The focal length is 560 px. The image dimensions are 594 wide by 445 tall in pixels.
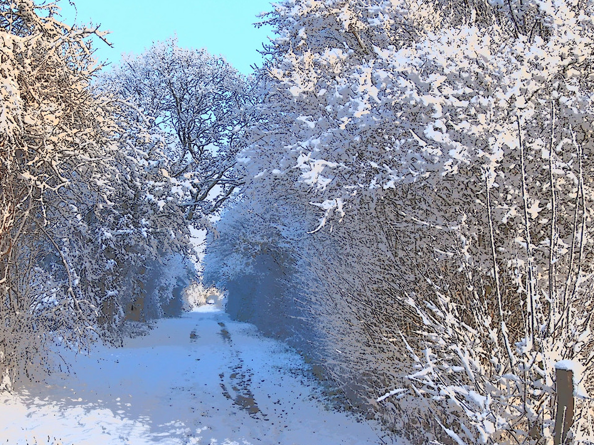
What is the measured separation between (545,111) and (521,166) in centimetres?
229

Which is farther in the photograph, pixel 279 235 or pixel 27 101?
pixel 279 235

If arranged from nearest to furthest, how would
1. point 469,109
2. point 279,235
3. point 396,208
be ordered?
1. point 469,109
2. point 396,208
3. point 279,235

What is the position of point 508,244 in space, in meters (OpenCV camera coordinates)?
(2.79, 0.30, 7.93)

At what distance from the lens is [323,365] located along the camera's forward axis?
48.4 ft

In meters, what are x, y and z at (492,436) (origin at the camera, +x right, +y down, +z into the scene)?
(1.97, 2.21, 5.98)

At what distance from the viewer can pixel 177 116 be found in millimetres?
28589

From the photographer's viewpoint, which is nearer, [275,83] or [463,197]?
[463,197]

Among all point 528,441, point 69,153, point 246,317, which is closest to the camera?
point 528,441

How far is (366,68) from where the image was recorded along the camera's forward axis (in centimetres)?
887

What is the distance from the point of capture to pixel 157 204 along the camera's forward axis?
2006cm

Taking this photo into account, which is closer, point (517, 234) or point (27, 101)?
point (517, 234)

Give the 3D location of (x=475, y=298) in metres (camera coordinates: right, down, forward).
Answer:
(1.96, 0.86, 6.56)

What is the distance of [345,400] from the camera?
39.9 feet

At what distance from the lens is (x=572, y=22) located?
27.6ft

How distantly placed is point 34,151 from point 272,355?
499 inches

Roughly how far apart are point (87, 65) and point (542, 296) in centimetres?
1001

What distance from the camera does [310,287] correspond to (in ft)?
41.7

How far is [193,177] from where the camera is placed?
24.1m

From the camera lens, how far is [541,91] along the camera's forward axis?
8.18 meters

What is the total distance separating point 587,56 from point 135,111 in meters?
14.8

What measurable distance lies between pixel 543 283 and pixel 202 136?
74.5ft

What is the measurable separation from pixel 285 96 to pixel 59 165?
5315 millimetres
